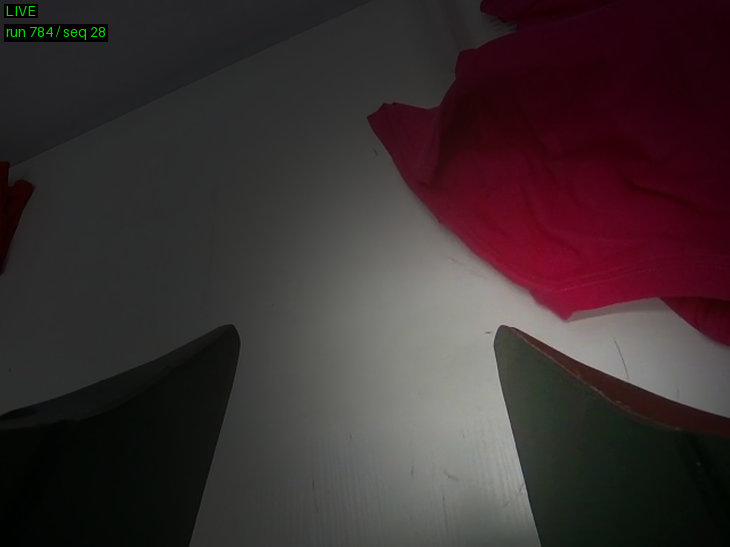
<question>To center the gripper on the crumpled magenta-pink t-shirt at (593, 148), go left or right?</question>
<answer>Right.</answer>
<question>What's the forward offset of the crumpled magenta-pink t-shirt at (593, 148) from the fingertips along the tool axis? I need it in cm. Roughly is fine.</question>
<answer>Around 23 cm.</answer>
